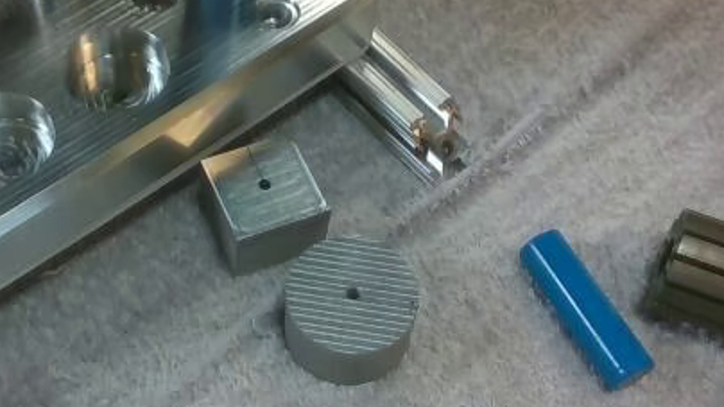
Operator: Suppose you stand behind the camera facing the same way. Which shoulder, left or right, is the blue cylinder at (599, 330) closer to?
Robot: Right.
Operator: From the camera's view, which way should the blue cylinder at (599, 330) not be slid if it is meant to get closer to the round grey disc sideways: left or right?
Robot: Right.
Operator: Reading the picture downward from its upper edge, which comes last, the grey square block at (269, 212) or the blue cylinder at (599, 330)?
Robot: The blue cylinder.
